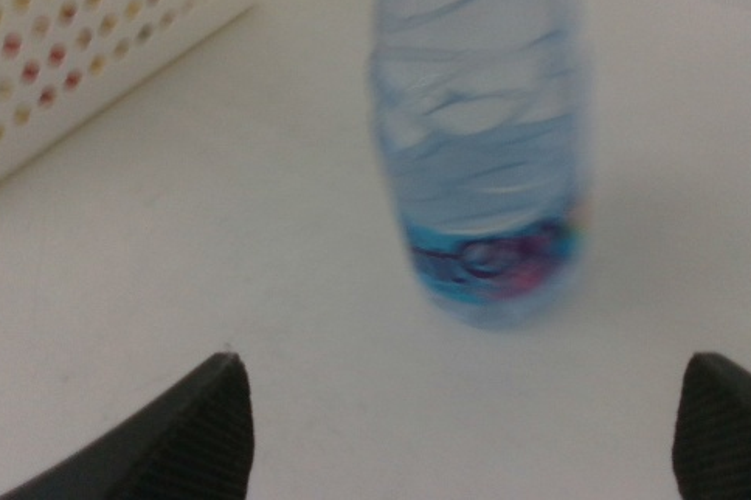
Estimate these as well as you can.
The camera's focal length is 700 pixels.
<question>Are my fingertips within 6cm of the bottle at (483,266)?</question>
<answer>no</answer>
